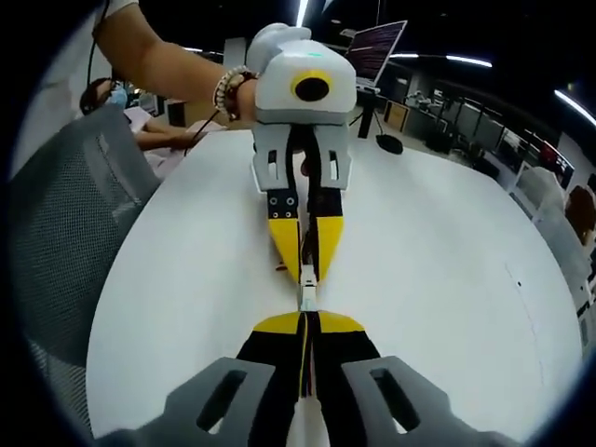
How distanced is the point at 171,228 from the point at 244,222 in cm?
9.0

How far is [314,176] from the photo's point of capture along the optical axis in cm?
15.9

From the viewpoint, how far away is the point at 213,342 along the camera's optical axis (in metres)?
0.118

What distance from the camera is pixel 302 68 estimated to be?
0.096m

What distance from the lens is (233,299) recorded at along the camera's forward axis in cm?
14.8

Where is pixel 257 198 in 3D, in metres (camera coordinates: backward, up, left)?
(-0.247, 0.036, 0.060)

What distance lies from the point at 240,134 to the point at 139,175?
0.280 meters

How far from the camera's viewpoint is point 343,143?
0.511 feet

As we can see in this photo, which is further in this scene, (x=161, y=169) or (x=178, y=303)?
(x=161, y=169)

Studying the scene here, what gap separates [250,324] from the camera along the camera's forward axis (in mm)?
135

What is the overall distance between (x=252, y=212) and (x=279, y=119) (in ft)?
0.383

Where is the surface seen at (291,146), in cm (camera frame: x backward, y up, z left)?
(-15.7, 6.8, 1.1)

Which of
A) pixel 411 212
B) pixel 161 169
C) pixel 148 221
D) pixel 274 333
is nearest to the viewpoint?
pixel 274 333

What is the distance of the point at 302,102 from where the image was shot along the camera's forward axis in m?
0.124

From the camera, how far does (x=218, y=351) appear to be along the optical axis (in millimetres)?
114

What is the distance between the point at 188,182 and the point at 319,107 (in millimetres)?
232

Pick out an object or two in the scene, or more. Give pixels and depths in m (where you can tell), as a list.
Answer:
- laptop [377,51]
- connectors [308,296]: 0.134 m
- chair [65,234]
- mouse [389,143]: 0.458 m

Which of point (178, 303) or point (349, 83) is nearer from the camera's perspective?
point (349, 83)
